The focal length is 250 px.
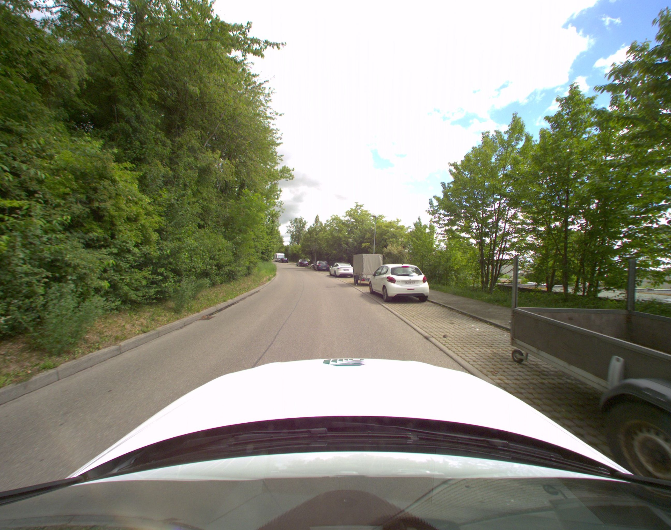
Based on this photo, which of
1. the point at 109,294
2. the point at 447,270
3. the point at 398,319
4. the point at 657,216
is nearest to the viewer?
the point at 109,294

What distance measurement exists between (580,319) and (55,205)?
26.3ft

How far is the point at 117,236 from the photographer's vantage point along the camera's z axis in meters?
5.66

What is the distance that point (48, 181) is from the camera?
432 centimetres

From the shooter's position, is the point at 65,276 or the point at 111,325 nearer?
the point at 65,276

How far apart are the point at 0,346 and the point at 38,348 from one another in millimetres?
347

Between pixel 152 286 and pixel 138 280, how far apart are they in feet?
3.57

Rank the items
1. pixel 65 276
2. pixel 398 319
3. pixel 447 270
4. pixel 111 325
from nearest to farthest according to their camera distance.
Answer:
pixel 65 276 < pixel 111 325 < pixel 398 319 < pixel 447 270

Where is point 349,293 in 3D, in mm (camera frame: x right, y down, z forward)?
(464, 1512, 12899)

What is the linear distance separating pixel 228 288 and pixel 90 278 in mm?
7144

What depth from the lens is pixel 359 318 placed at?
7.15 meters

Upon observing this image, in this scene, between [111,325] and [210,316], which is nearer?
[111,325]

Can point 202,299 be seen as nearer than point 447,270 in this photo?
Yes

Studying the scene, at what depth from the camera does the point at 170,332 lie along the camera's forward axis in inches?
230

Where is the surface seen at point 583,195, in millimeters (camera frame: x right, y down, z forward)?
(6661, -1836, 6881)

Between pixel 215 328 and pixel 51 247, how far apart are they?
321 centimetres

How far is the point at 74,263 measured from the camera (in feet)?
13.7

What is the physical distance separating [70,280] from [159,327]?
194 centimetres

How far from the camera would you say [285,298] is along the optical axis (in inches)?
439

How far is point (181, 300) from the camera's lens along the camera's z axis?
23.8 feet

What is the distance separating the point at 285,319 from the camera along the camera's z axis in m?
7.05

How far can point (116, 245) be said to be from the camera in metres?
5.33

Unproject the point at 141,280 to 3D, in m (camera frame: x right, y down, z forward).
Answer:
(-4.50, 0.39, 5.69)
